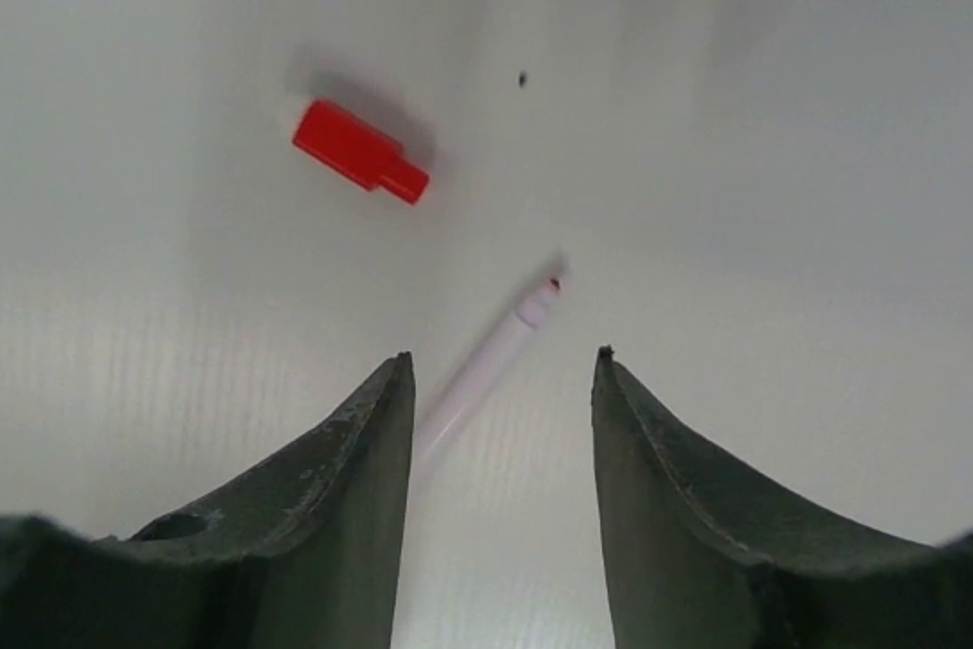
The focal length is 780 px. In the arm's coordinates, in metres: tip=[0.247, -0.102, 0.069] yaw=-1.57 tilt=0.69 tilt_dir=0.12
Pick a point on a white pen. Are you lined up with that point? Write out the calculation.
White pen: pixel (481, 370)
Where the gripper would land if it went straight down: (524, 301)
Gap right in the picture ≈ -0.011 m
Gap up in the picture ≈ -0.020 m
Picture right, in the arm's axes = (cos(yaw), sin(yaw)) = (cos(-1.57), sin(-1.57)) = (0.001, -1.000)
Picture up, in the arm's axes = (-sin(yaw), cos(yaw)) = (1.000, 0.001)
Move = gap right × picture right + gap up × picture up = -0.011 × (0.001, -1.000) + (-0.020) × (1.000, 0.001) = (-0.020, 0.011) m
Target = tip + move = (0.247, -0.102) + (-0.020, 0.011) = (0.227, -0.091) m
Length of the move = √((-0.020)² + 0.011²) = 0.023 m
Lined up (within 0.02 m)? 0.023 ≥ 0.02, so no
